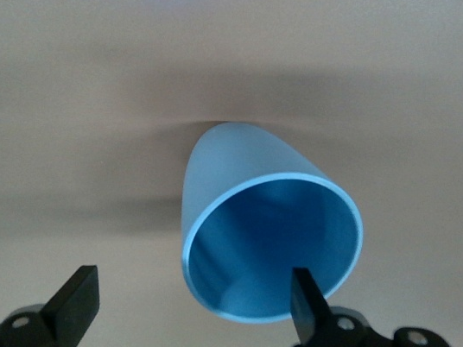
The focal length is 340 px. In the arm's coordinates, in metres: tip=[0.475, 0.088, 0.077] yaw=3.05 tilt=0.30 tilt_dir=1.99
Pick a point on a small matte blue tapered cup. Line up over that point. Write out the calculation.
Small matte blue tapered cup: at (264, 214)
Where the gripper would land: (197, 276)
Error right in the image ≈ 0.048 m
Error up in the image ≈ 0.001 m
Image right, in the arm's axes = (cos(yaw), sin(yaw)) = (cos(3.05), sin(3.05)) = (-0.996, 0.091)
Image up, in the arm's axes = (-sin(yaw), cos(yaw)) = (-0.091, -0.996)
Move = error right × image right + error up × image up = 0.048 × (-0.996, 0.091) + 0.001 × (-0.091, -0.996) = (-0.048, 0.003) m
New position = tip + move = (0.475, 0.088) + (-0.048, 0.003) = (0.427, 0.091) m
Length of the move = √((-0.048)² + 0.003²) = 0.048 m
Lined up to begin with (within 0.02 m)? 0.048 ≥ 0.02, so no
